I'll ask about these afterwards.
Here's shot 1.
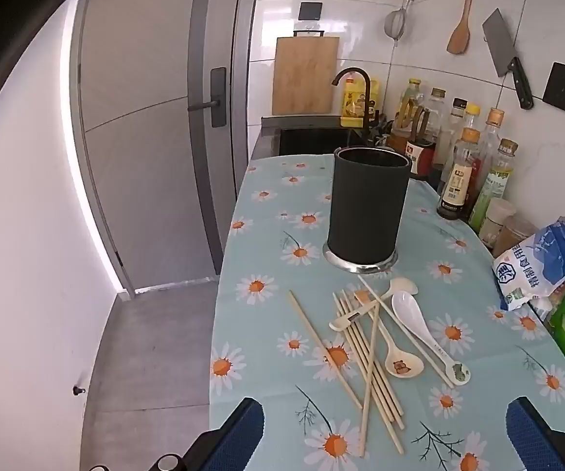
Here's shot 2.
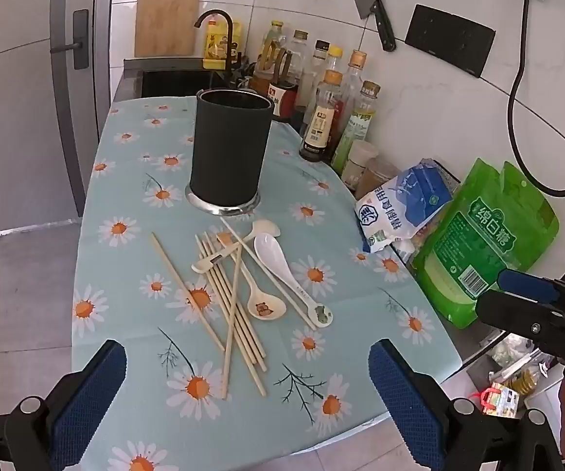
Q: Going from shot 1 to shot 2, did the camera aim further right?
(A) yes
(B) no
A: A
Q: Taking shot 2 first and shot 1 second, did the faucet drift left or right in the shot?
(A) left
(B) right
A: B
